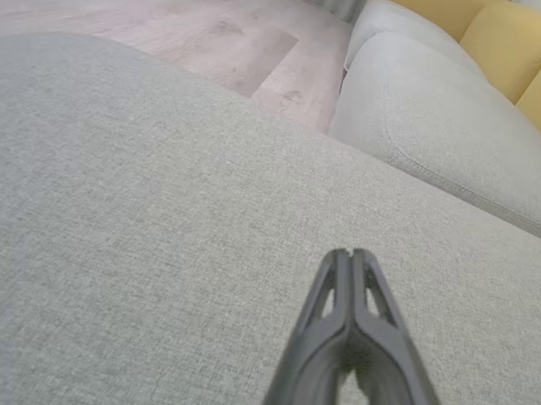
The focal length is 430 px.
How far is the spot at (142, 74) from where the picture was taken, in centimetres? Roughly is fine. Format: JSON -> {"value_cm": 38}
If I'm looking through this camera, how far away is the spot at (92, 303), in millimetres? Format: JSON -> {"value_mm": 178}
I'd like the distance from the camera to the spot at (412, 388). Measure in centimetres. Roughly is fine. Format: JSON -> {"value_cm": 6}
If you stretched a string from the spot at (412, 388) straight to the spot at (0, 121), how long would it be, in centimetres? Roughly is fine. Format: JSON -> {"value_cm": 27}
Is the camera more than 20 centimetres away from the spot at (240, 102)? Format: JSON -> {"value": true}
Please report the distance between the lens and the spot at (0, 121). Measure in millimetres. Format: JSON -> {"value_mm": 257}
